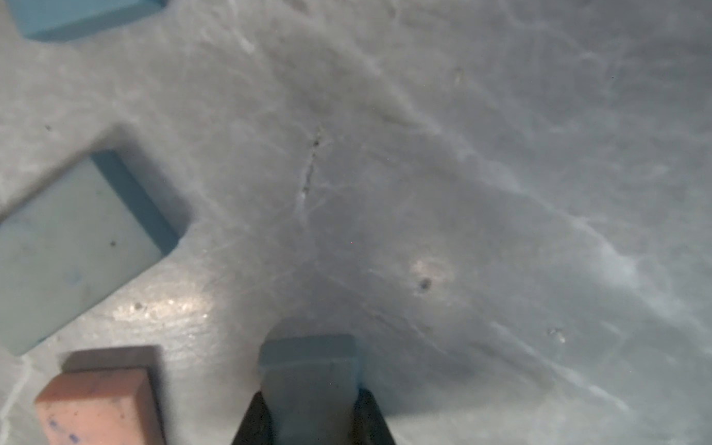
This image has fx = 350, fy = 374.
The camera sees the grey-teal eraser at (308, 360) at a depth of 86 millimetres.
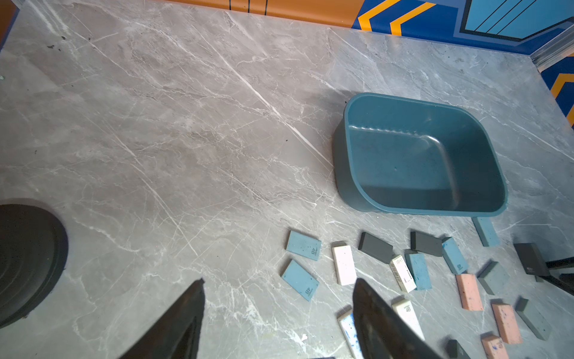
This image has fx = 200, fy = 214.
The camera sees the storage box at (403, 161) at a depth of 343 millimetres.
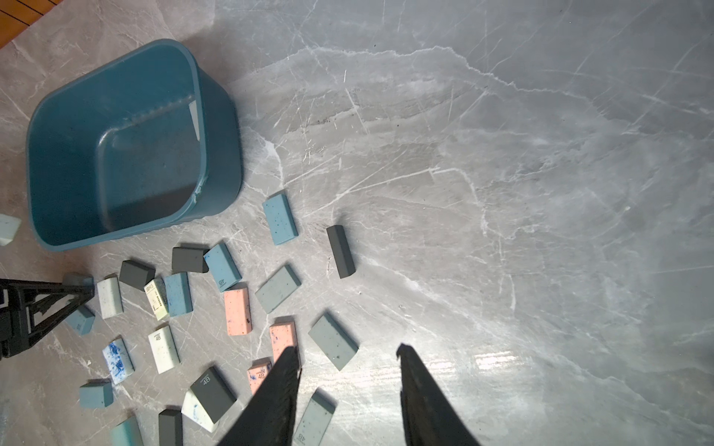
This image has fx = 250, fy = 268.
The camera sees the teal storage box at (220, 155) at a depth of 238 millimetres.
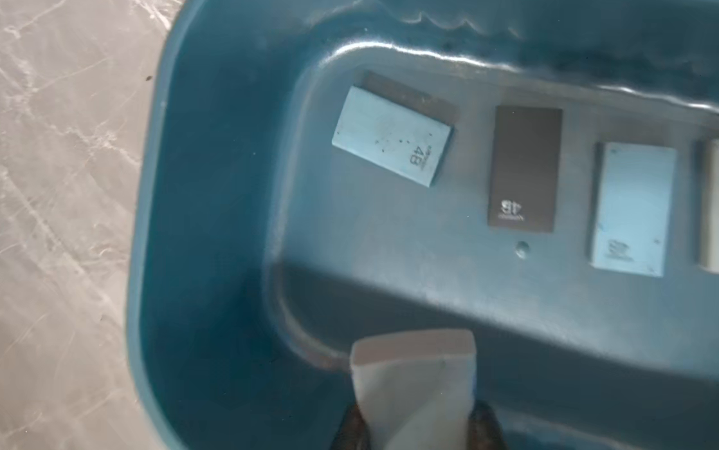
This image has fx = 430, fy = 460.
The camera sees the point at (498, 83) at a depth of 161 millimetres.
